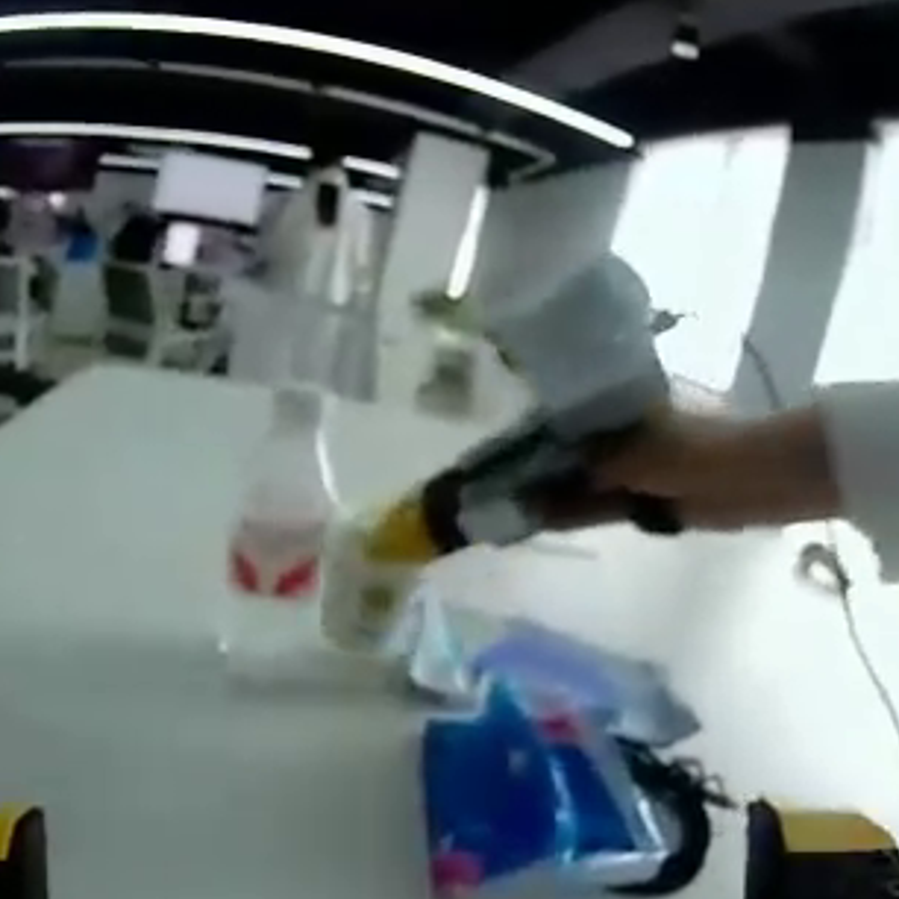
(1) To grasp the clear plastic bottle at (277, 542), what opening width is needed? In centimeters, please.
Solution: 5.1 cm.
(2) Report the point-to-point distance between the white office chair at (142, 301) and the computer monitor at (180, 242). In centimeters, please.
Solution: 80.3 cm.
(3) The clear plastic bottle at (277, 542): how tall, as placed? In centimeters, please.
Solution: 16.4 cm.
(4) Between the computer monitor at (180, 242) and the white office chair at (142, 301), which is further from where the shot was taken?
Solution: The computer monitor.
